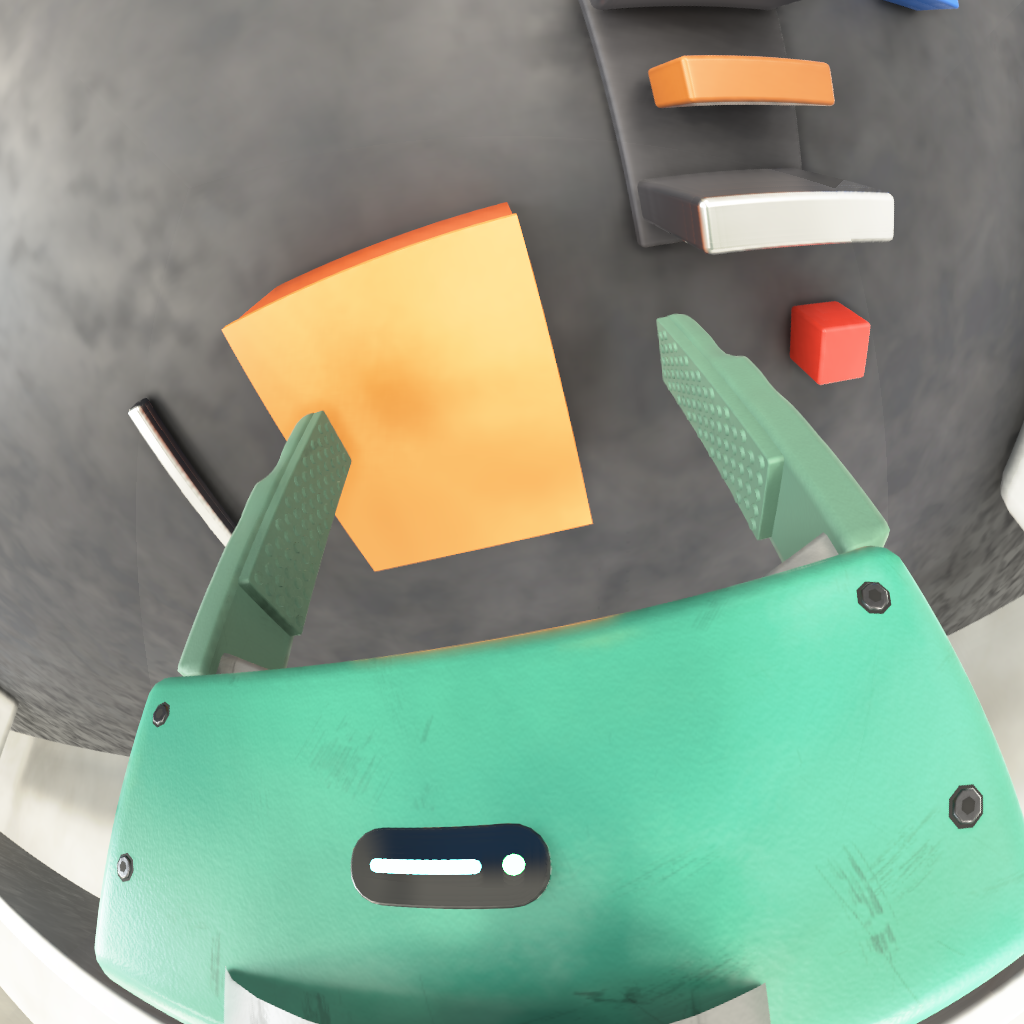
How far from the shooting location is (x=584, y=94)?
130mm

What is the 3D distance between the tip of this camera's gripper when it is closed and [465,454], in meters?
0.044

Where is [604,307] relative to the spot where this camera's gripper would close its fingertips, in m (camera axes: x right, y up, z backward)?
(0.047, 0.053, -0.052)

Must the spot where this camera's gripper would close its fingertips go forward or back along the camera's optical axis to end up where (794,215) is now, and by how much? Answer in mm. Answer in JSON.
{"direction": "back", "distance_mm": 38}

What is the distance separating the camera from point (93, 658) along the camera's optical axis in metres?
0.403

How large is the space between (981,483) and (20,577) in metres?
0.927

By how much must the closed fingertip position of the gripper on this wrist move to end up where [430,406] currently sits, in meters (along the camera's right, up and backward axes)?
(-0.023, 0.001, -0.024)

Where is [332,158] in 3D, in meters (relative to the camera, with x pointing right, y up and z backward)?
(-0.070, 0.137, -0.141)

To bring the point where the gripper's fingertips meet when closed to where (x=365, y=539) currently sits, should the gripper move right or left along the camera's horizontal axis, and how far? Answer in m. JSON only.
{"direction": "left", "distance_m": 0.060}

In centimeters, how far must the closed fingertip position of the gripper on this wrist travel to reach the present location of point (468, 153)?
10.0

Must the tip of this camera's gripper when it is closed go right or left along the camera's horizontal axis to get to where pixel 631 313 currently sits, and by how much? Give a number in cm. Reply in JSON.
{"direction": "right", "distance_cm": 5.9}

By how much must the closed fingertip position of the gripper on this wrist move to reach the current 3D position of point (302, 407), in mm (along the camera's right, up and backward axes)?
(-71, 2, -20)

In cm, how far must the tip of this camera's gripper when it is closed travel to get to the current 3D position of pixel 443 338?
2.7

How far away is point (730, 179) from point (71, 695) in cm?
96.6

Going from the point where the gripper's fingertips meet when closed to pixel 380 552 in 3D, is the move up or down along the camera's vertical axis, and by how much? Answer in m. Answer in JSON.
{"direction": "down", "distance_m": 0.056}

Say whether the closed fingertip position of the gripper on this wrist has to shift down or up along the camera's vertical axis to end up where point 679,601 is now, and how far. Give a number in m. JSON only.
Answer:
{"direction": "down", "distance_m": 0.046}

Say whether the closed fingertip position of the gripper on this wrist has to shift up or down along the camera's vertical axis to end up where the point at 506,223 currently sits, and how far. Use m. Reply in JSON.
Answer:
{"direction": "up", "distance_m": 0.048}

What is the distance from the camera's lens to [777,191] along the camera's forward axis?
10.1 cm

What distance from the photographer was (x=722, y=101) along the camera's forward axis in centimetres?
9.5

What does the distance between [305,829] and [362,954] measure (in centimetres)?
1.5
